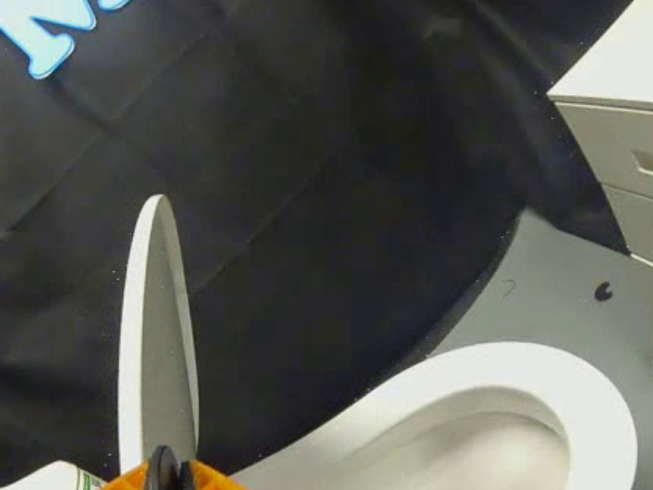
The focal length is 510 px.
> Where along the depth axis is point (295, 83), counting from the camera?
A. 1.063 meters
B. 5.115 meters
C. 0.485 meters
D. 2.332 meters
A
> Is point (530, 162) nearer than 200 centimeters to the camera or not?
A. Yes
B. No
A
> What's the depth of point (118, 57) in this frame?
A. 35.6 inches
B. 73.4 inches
A
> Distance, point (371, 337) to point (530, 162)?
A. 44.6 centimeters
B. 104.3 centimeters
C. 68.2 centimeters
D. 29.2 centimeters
C
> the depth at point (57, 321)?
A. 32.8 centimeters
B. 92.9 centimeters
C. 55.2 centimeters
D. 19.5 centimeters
B
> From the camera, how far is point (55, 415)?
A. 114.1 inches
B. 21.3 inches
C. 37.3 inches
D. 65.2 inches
C
